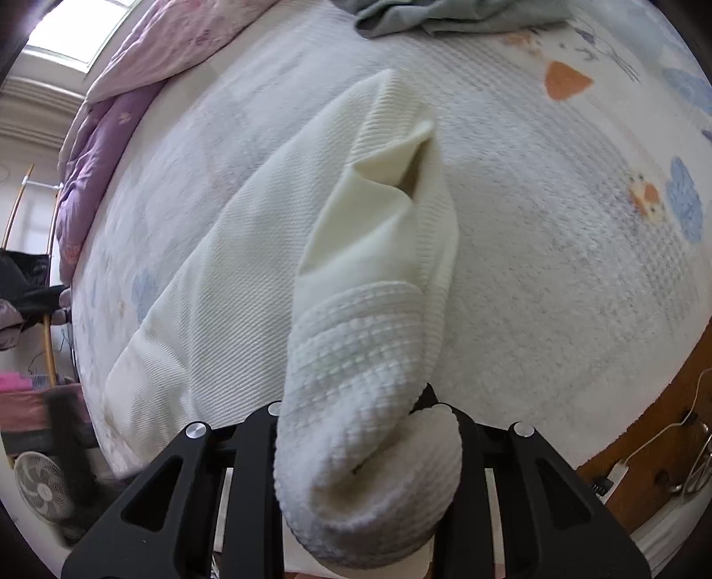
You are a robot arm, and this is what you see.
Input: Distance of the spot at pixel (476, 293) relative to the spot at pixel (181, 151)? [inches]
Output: 17
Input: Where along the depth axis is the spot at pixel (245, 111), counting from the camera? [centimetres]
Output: 26
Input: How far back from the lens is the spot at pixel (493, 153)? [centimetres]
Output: 15
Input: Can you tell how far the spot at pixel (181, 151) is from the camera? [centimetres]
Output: 31
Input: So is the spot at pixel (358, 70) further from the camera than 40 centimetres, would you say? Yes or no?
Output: no
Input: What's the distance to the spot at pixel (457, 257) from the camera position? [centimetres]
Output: 16
